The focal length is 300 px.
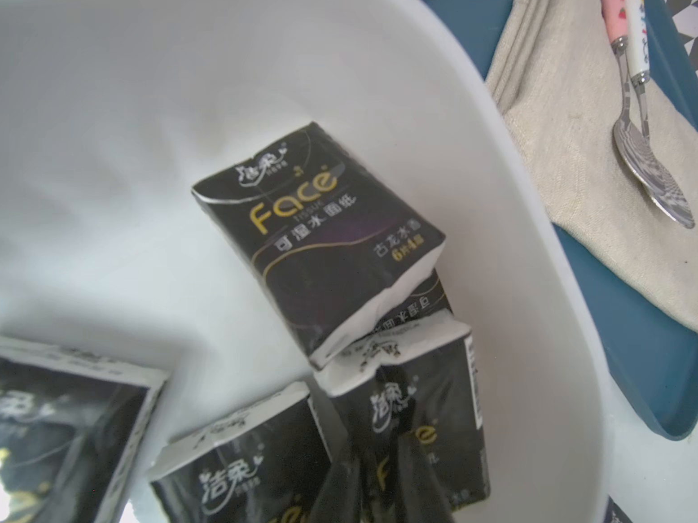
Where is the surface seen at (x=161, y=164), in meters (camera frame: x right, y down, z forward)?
(-0.060, -0.029, 0.100)

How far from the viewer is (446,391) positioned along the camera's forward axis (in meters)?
0.080

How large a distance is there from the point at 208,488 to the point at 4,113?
0.111 metres

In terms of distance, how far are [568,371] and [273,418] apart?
0.089 m

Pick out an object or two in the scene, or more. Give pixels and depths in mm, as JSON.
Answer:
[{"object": "tissue packets", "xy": [318, 237], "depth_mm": 79}, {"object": "gripped packet", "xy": [426, 403], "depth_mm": 79}]

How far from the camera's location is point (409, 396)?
0.078m

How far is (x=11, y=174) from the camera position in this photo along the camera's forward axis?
8.7 centimetres

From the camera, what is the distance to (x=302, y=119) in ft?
0.314

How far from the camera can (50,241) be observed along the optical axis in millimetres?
91

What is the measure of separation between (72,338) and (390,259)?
96 millimetres

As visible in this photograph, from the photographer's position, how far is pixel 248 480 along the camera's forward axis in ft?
0.283

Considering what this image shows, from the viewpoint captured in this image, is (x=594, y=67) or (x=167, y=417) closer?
(x=167, y=417)

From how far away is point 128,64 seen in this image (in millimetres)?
91

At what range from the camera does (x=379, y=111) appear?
3.30 inches

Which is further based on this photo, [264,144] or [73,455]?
[264,144]

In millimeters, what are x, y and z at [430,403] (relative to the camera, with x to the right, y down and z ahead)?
(22, 36, 79)

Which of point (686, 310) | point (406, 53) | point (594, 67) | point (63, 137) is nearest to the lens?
point (406, 53)

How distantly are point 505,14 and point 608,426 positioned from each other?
0.613 feet
